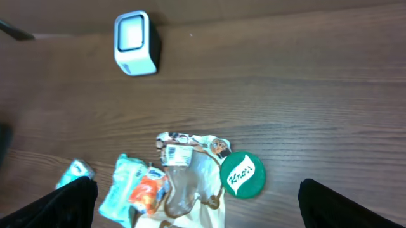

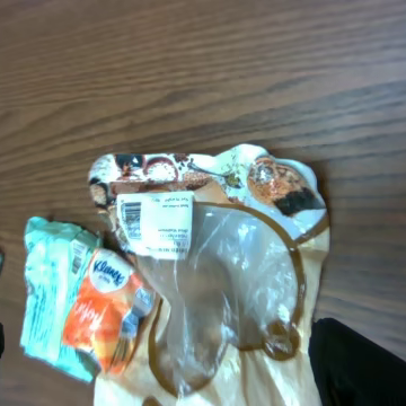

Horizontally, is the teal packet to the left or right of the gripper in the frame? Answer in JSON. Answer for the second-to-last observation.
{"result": "left"}

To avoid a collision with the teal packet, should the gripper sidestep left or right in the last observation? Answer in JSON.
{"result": "right"}

